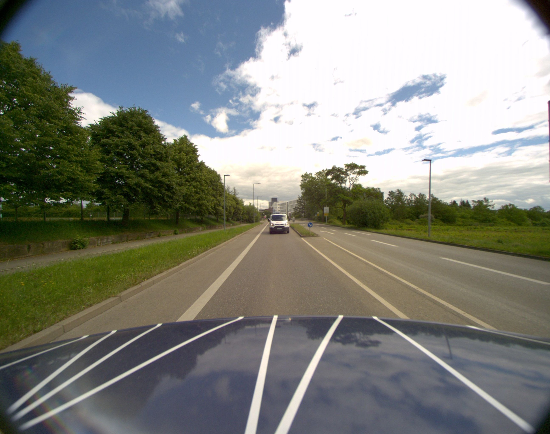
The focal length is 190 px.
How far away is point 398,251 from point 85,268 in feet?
39.5

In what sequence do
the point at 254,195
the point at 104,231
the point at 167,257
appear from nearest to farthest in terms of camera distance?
the point at 167,257, the point at 104,231, the point at 254,195

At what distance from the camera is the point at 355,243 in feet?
38.6

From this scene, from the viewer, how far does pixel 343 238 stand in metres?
14.2

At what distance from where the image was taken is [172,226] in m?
24.7

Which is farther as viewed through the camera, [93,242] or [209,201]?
[209,201]

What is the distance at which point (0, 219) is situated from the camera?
11114 mm

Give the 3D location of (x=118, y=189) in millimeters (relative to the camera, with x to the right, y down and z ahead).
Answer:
(-12207, -2251, 14956)

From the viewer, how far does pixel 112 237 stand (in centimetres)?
1472

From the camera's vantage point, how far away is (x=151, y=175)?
1628 centimetres

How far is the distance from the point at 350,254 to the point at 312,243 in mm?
3512

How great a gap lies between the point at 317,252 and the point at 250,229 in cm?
1888

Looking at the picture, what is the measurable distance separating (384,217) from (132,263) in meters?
24.0

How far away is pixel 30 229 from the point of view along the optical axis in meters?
11.4

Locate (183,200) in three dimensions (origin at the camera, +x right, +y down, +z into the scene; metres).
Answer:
(-11.65, -2.34, 24.25)

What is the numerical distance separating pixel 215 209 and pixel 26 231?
23.3 m

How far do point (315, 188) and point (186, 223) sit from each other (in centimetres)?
3420

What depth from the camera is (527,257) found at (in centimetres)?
760

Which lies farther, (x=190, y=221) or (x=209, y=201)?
(x=190, y=221)

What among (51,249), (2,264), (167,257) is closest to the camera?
(167,257)

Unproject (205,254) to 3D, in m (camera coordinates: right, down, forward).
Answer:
(-3.23, 1.62, 8.79)

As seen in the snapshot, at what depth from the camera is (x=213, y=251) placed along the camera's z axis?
9.67 metres

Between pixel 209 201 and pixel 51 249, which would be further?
pixel 209 201
